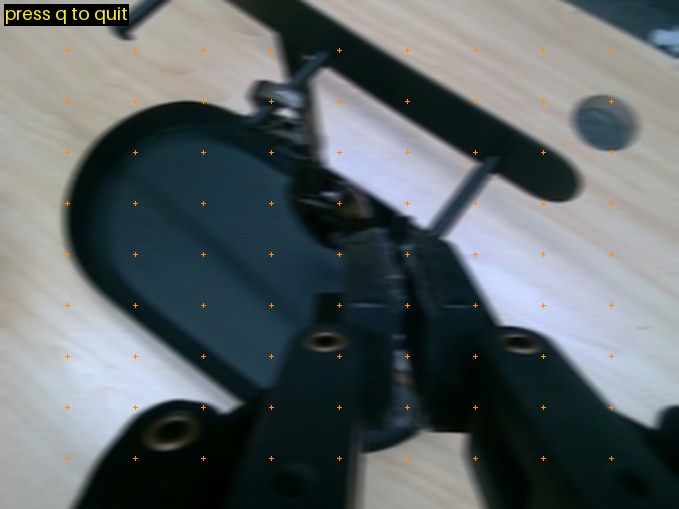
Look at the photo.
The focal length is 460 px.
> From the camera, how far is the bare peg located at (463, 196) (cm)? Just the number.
12.4
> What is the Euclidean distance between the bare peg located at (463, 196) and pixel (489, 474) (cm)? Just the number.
7.4
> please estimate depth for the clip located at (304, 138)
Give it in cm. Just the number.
16.7
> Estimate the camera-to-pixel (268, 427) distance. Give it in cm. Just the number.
5.6
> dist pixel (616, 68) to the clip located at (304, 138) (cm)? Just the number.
32.3
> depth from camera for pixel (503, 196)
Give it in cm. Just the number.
33.5
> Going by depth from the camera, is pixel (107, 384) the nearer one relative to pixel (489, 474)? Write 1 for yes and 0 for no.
0
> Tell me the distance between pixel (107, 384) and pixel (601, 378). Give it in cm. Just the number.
32.9
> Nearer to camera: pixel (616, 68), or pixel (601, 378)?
pixel (601, 378)
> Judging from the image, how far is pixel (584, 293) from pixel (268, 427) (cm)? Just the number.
31.3
